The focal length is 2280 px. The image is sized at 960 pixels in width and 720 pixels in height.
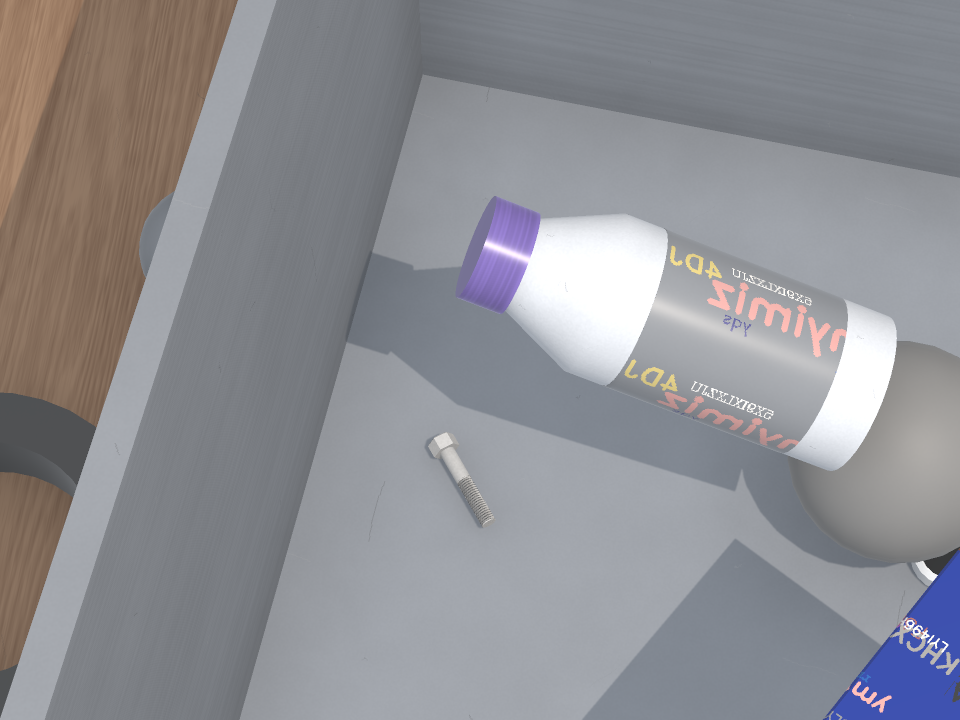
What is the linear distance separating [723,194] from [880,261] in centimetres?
5.7

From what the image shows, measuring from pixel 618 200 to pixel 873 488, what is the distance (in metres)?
0.16

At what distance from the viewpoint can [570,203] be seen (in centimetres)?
76.5

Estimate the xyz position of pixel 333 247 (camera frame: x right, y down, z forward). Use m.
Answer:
(-0.044, -0.034, 0.683)

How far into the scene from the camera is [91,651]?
1.609ft

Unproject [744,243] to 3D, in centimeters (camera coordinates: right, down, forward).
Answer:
(8.8, -3.9, 75.8)

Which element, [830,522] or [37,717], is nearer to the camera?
[37,717]

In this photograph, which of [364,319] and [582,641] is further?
[364,319]

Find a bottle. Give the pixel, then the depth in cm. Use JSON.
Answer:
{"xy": [687, 327], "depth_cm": 61.3}

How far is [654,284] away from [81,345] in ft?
0.73

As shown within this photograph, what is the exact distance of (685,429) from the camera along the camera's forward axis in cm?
72.8

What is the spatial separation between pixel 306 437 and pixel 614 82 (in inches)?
6.48

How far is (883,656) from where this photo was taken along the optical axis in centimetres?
51.5

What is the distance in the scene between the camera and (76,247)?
762mm

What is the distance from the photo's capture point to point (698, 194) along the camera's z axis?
30.16 inches

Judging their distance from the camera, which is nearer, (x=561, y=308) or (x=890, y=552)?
(x=561, y=308)

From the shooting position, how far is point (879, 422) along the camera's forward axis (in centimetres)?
65.6

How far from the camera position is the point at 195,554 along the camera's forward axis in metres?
0.58
